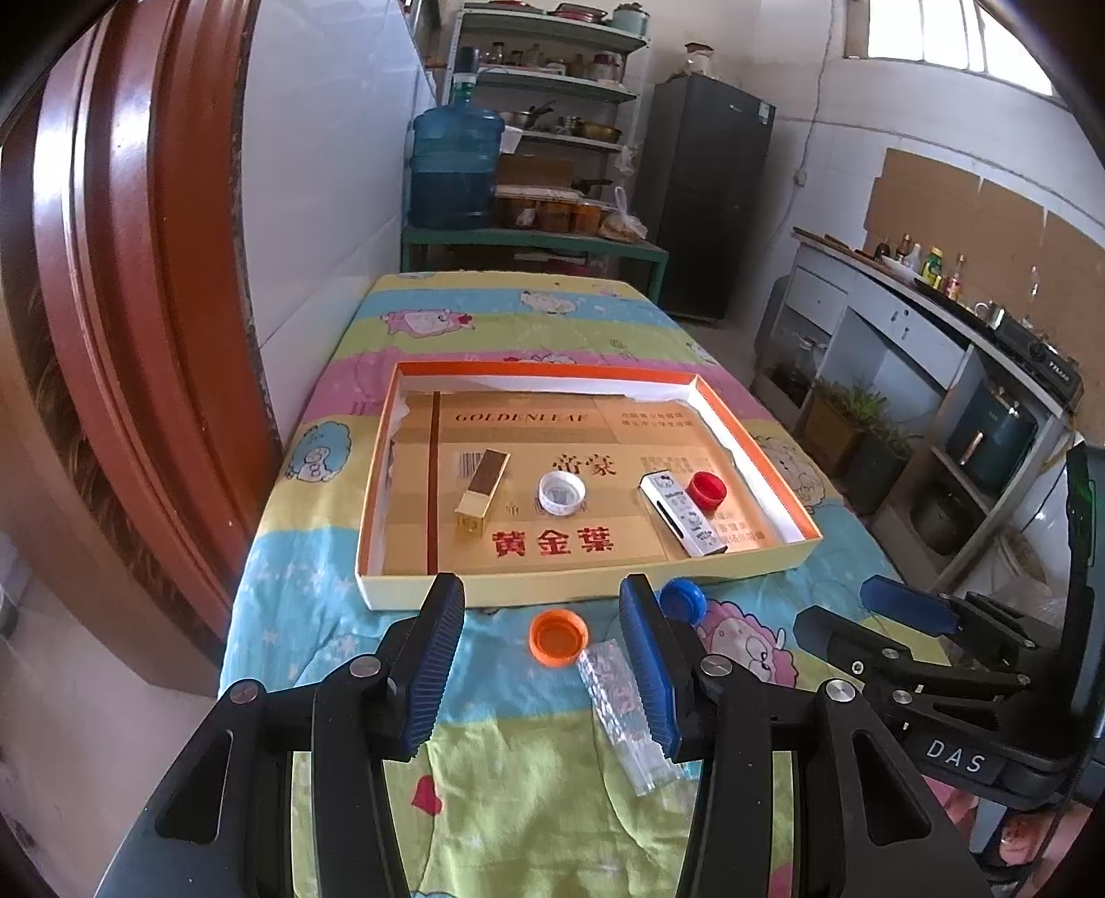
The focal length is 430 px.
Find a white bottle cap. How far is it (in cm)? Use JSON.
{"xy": [561, 490], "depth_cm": 29.5}
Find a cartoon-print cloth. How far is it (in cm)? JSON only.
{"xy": [519, 799], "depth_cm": 14.9}
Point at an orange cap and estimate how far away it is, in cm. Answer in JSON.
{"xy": [558, 637], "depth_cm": 21.5}
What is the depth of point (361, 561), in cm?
20.0
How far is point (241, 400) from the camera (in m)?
0.25
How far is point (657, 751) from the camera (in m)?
0.16
